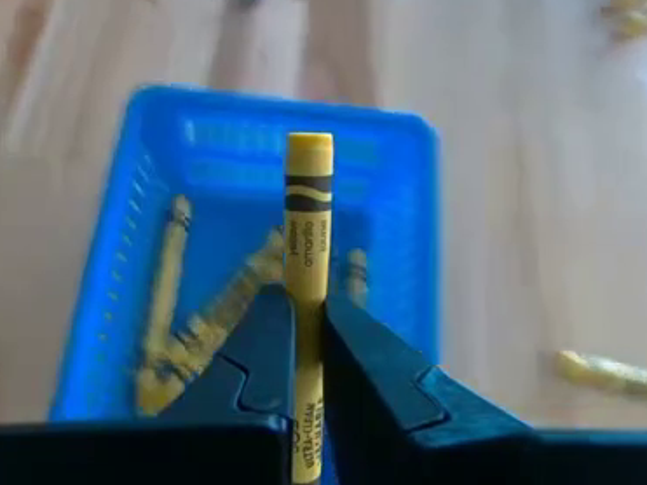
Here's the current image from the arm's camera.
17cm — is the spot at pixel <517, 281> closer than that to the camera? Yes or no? no
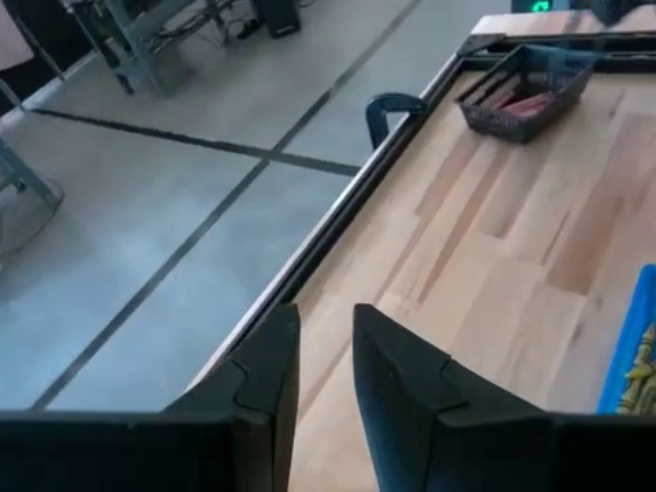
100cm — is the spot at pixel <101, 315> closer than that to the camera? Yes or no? no
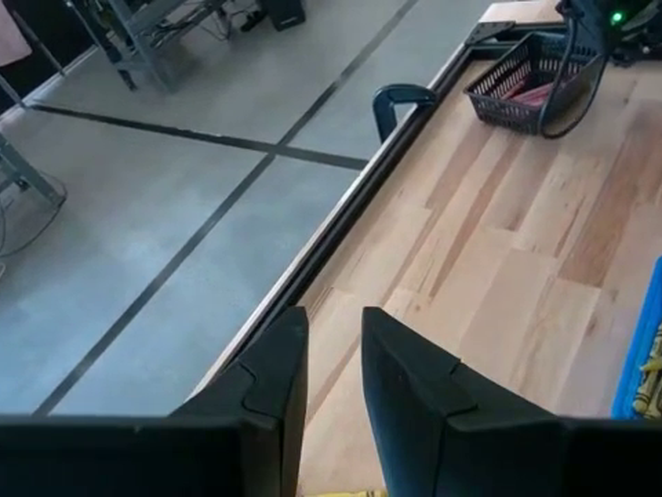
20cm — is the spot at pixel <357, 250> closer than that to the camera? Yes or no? no
